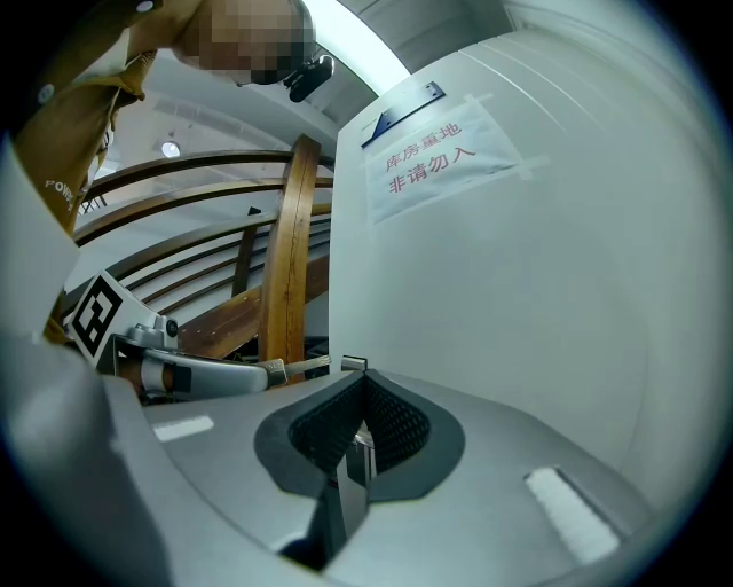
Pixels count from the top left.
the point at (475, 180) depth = 22.3cm
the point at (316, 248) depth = 248.1cm
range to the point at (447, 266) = 24.8cm
